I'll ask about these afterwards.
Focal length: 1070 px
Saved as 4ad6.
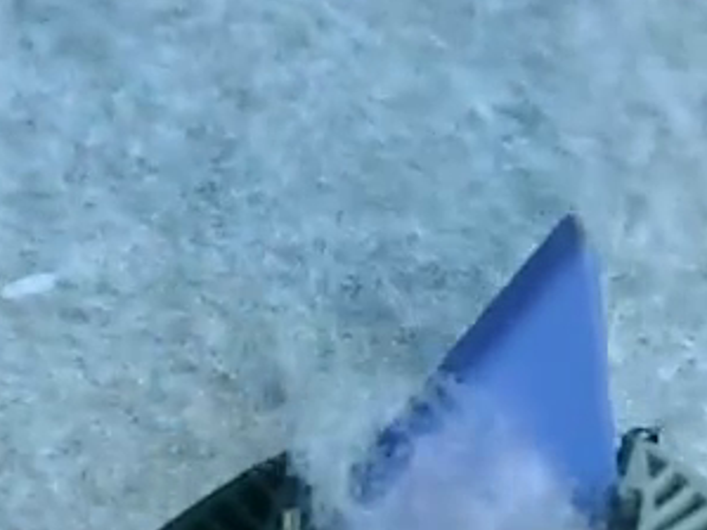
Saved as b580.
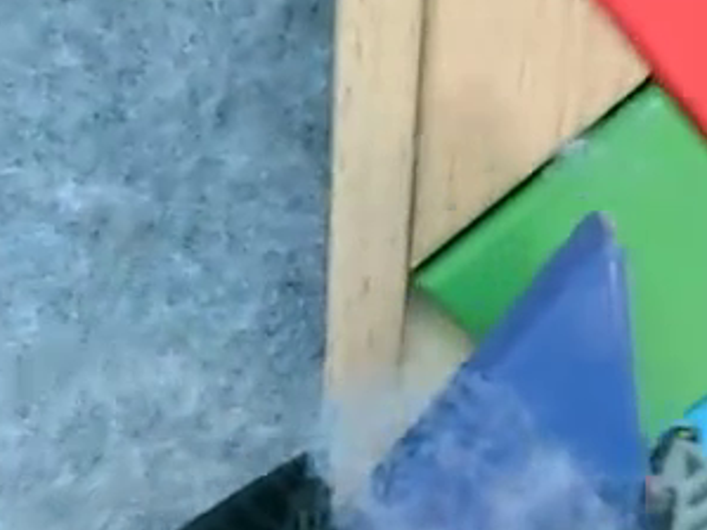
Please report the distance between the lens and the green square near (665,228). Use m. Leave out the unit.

0.122

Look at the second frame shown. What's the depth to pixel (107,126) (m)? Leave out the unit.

0.129

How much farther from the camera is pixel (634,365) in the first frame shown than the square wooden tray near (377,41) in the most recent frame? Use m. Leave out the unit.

0.022

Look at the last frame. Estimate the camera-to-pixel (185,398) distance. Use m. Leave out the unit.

0.142

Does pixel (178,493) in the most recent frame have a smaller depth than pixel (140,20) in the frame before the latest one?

no

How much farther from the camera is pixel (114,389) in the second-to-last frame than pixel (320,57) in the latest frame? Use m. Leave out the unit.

0.021

